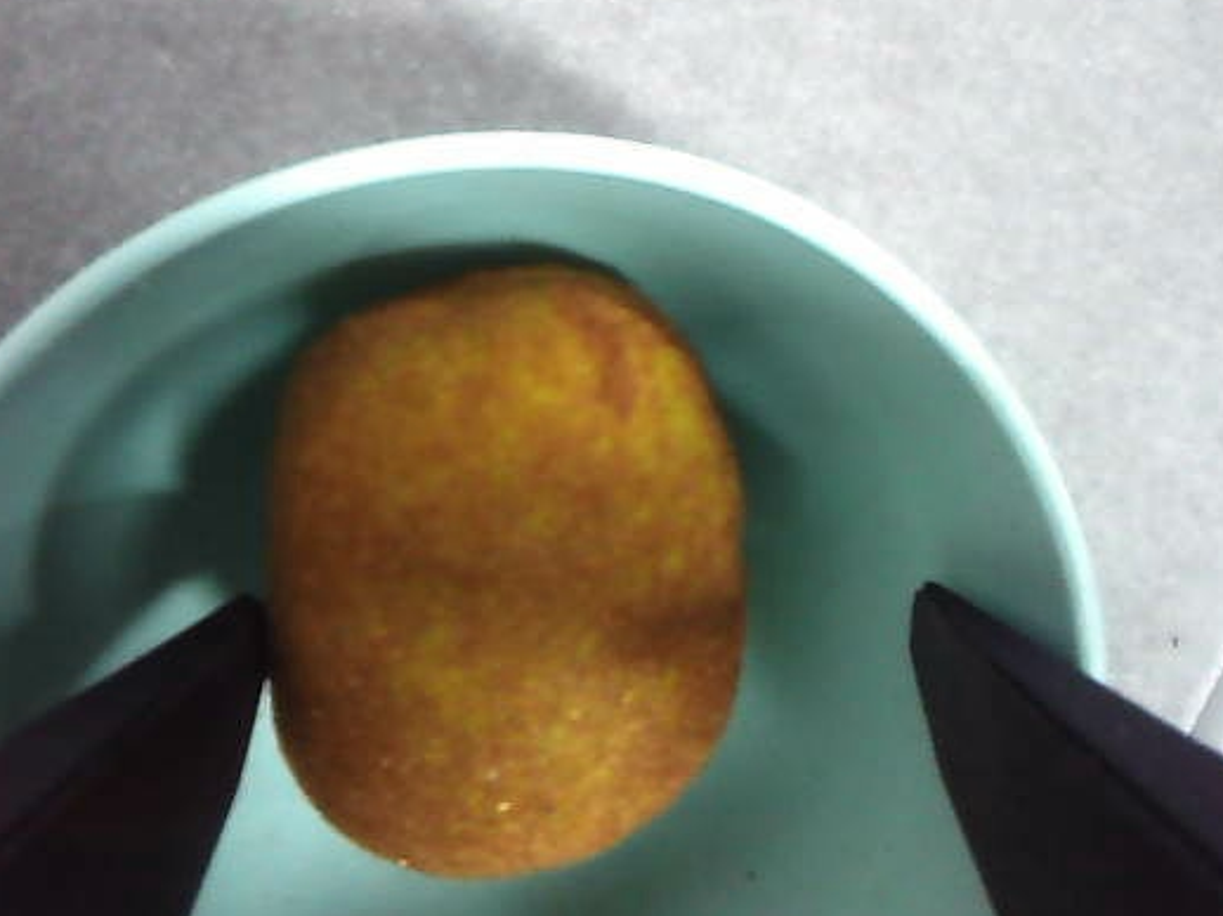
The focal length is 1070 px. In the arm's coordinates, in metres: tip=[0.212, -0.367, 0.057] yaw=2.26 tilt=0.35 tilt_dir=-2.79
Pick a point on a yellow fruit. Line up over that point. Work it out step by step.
Yellow fruit: pixel (511, 501)
Going straight down, the gripper lands at: (602, 620)
Gap right in the picture ≈ -0.010 m
Gap up in the picture ≈ 0.016 m
Picture right, in the arm's axes = (cos(yaw), sin(yaw)) = (cos(2.26), sin(2.26)) = (-0.636, 0.772)
Picture up, in the arm's axes = (-sin(yaw), cos(yaw)) = (-0.772, -0.636)
Move = gap right · picture right + gap up · picture up = -0.010 · (-0.636, 0.772) + 0.016 · (-0.772, -0.636) = (-0.006, -0.018) m
Goal = tip + move = (0.212, -0.367) + (-0.006, -0.018) = (0.206, -0.385) m
Length of the move = √((-0.006)² + (-0.018)²) = 0.019 m
Lined up already (within 0.02 m)? 0.019 < 0.02, so yes
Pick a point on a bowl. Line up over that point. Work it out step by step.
Bowl: pixel (74, 508)
Going straight down, the gripper lands at: (602, 620)
Gap right in the picture ≈ -0.057 m
Gap up in the picture ≈ 0.014 m
Picture right, in the arm's axes = (cos(yaw), sin(yaw)) = (cos(2.26), sin(2.26)) = (-0.636, 0.772)
Picture up, in the arm's axes = (-sin(yaw), cos(yaw)) = (-0.772, -0.636)
Move = gap right · picture right + gap up · picture up = -0.057 · (-0.636, 0.772) + 0.014 · (-0.772, -0.636) = (0.025, -0.053) m
Goal = tip + move = (0.212, -0.367) + (0.025, -0.053) = (0.237, -0.420) m
Length of the move = √(0.025² + (-0.053)²) = 0.059 m
Lined up already (within 0.02 m)? 0.059 ≥ 0.02, so no
